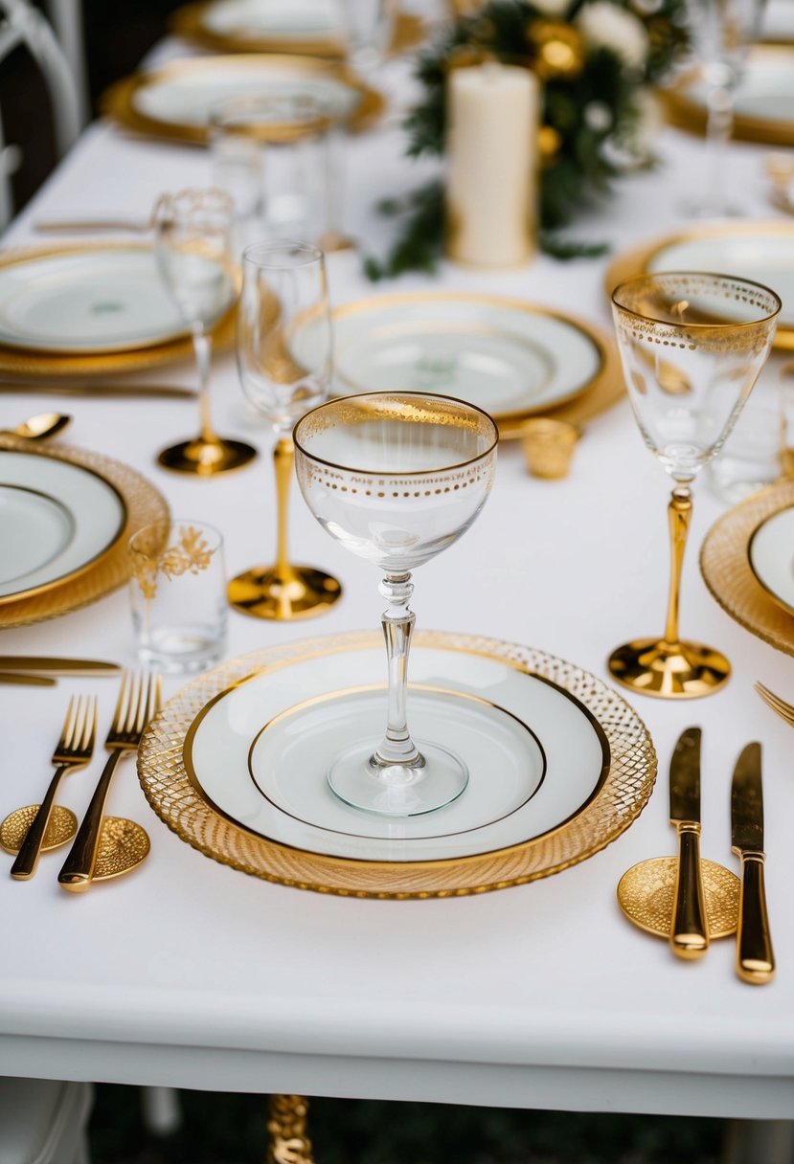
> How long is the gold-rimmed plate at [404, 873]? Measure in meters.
approximately 0.29 m
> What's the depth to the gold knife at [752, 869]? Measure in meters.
approximately 1.24 m
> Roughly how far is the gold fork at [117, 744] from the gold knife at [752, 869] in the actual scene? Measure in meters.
approximately 0.40 m
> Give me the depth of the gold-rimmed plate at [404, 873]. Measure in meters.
approximately 1.19 m
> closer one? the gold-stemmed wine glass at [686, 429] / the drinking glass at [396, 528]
the drinking glass
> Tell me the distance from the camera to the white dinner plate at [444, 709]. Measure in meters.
approximately 1.34 m
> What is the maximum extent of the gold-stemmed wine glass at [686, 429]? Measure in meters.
approximately 0.28 m
